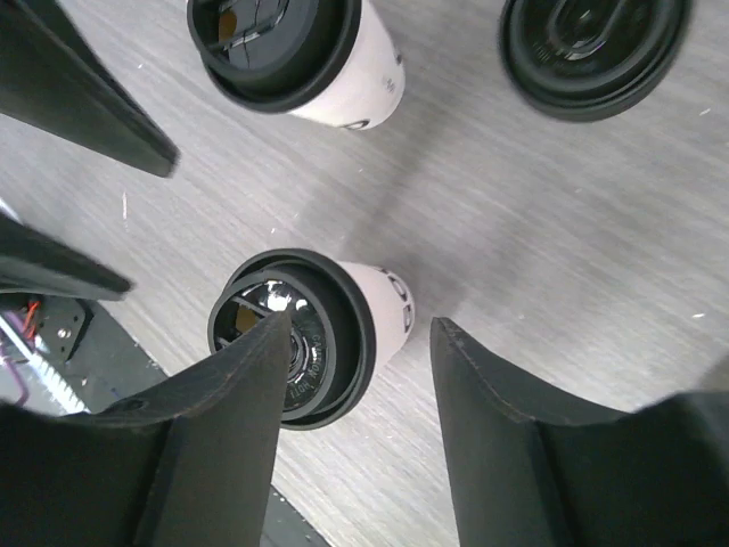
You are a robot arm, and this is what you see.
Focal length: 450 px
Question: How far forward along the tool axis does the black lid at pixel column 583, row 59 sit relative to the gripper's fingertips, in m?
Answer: 0.139 m

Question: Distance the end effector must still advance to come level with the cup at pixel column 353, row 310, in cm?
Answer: 3.5 cm

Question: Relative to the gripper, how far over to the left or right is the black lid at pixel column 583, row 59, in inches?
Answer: 4.3 in right

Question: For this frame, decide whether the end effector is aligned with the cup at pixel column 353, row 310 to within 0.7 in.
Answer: nope

